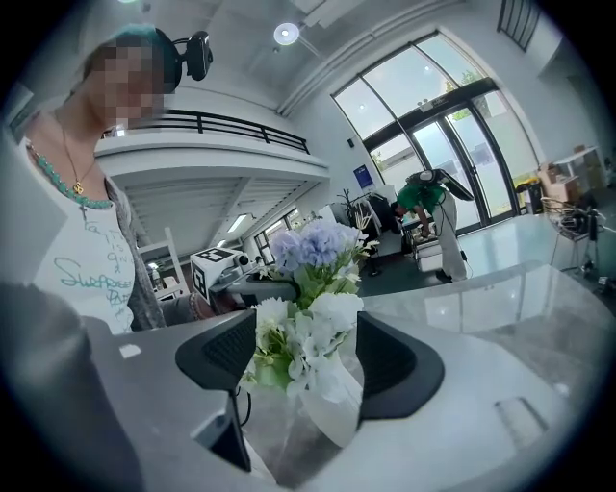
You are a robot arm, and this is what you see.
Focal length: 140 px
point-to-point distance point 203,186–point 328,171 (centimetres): 275
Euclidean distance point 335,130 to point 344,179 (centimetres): 126
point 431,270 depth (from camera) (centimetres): 172
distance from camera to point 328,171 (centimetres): 335
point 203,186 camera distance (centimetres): 214
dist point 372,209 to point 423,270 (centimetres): 142
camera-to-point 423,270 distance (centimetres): 184
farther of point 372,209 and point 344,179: point 344,179
